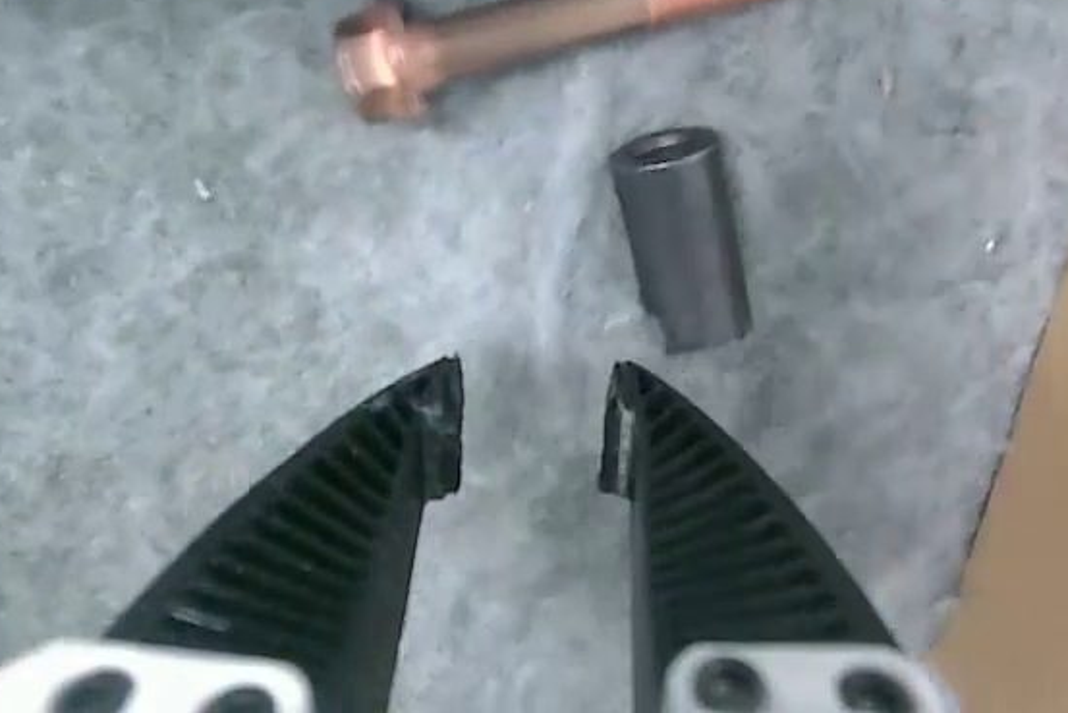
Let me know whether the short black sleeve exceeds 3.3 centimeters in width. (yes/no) no
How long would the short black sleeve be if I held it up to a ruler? 3.9 centimeters
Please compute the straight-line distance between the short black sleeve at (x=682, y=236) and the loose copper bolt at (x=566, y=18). 4.0 centimeters
